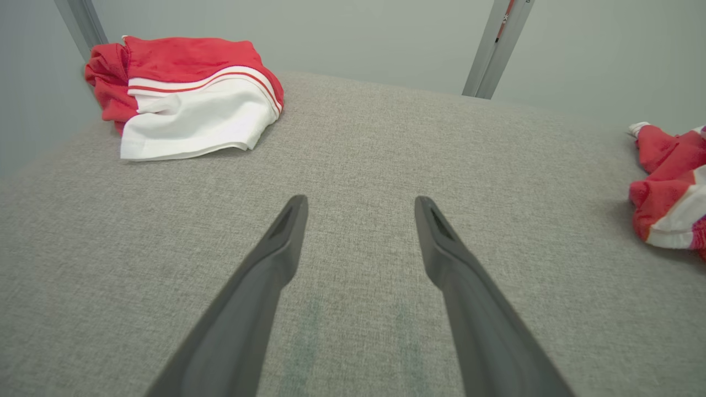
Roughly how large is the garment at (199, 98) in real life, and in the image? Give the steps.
Actual size ≈ 16.8 cm
Opposite edges: (96, 98), (283, 98)
Apparent size = 283 − 96 = 187 px
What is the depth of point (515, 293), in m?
0.157
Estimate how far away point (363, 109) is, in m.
0.303
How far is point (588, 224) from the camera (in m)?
0.198
